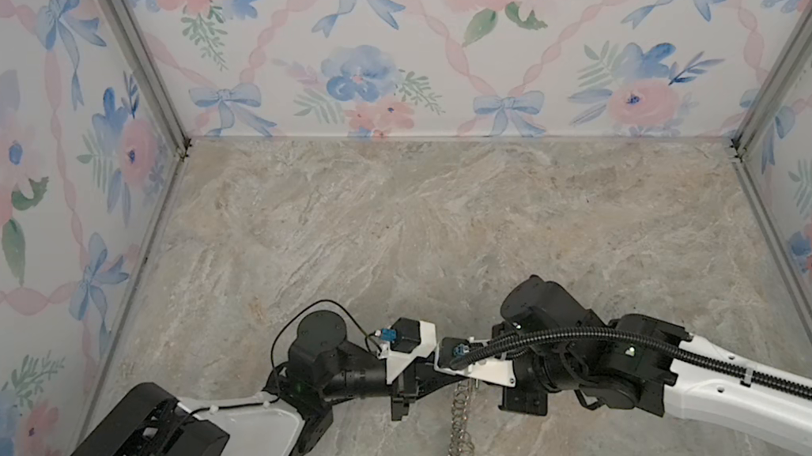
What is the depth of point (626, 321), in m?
0.57
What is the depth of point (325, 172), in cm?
118.4
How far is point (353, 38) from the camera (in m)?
1.08
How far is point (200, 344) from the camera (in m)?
0.95
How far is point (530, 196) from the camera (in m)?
1.14
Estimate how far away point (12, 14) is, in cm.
77.3
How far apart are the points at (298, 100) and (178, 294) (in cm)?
44.1
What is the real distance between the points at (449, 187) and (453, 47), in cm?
26.6
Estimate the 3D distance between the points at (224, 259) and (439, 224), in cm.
39.2
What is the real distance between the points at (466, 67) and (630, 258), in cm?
46.9
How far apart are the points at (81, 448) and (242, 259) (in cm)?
60.4
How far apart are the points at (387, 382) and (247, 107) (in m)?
0.72
